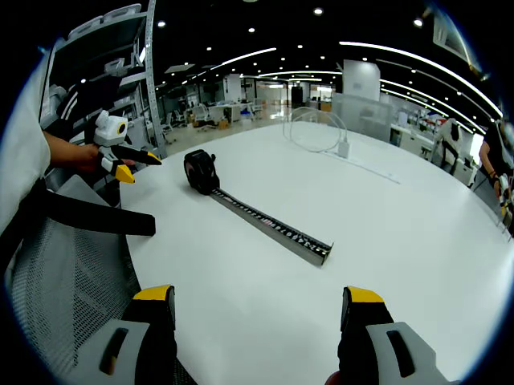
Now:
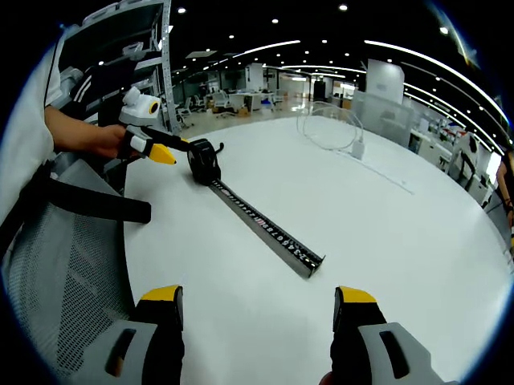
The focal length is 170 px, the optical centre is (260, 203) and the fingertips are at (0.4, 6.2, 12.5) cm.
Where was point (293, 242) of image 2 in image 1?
[301, 236]
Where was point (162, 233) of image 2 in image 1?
[168, 244]
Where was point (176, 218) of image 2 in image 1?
[183, 228]
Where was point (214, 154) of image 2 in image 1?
[212, 164]
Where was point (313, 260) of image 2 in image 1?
[323, 248]
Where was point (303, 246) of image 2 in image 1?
[311, 238]
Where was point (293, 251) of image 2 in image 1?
[303, 244]
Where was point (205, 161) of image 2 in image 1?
[204, 171]
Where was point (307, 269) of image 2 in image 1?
[320, 257]
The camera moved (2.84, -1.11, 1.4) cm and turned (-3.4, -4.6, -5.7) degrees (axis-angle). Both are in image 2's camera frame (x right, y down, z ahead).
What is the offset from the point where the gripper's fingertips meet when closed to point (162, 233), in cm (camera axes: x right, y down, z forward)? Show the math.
Match in image 1: (168, 244)
Lens distortion: too large to triangulate
Depth ≈ 23.2 cm
Right of the camera ≈ -15.2 cm
Down from the camera ≈ 4.7 cm
Offset = (right, down, depth) − fingertips = (-15.2, 4.7, 23.2) − (0.4, 6.2, 12.5) = (-15.6, -1.5, 10.7) cm
Between the fingers? no
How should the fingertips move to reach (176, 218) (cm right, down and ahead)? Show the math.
Match in image 1: (183, 228)
Lens distortion: small
Corrected for the turn = (183, 228) rotated by (3.4, 4.6, 5.7) degrees = (198, 210)
Shift in x = 198 − 176 = 22 px
Pixels from centre = 198 − 260 = -62 px
Depth = (focal length × move right − pixels from centre × move ahead) / shift = (170 × 2.84 − (-62) × 1.4) / 22 = (482.8 − (-86.8)) / 22 = 569.6 / 22 = 25.9 cm
Right of the camera ≈ -14.0 cm
Down from the camera ≈ 2.5 cm
Offset = (right, down, depth) − fingertips = (-14.0, 2.5, 25.9) − (0.4, 6.2, 12.5) = (-14.4, -3.7, 13.4) cm
Between the fingers? no
